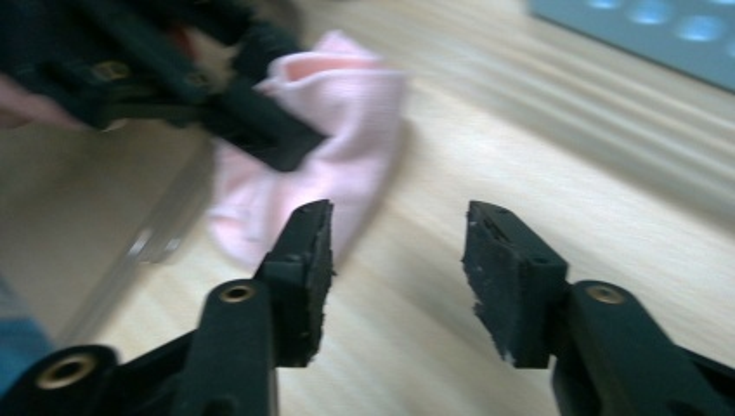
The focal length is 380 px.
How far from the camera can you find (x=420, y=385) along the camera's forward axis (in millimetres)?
129

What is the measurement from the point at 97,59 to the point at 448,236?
12.1 centimetres

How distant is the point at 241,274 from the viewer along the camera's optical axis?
0.155m

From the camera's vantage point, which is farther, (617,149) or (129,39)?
(617,149)

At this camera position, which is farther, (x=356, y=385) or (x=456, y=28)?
(x=456, y=28)

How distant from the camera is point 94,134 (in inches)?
7.73

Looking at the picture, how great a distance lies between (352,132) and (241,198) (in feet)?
0.203

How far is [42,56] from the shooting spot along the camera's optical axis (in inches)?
3.81

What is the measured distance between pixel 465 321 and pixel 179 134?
155mm

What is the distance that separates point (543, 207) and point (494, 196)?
0.017 metres

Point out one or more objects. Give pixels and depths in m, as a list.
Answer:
- pale blue perforated basket (643,35): 0.131 m

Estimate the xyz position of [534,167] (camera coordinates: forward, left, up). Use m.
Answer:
(0.140, -0.063, 0.015)

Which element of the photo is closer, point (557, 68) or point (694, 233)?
point (694, 233)

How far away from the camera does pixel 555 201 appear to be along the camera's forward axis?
13.5 cm

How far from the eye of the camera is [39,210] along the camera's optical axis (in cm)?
19.0

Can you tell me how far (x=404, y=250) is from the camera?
0.470 ft

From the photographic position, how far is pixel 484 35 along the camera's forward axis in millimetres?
160

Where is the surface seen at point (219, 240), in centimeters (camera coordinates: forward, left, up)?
(16.2, 6.4, -1.4)
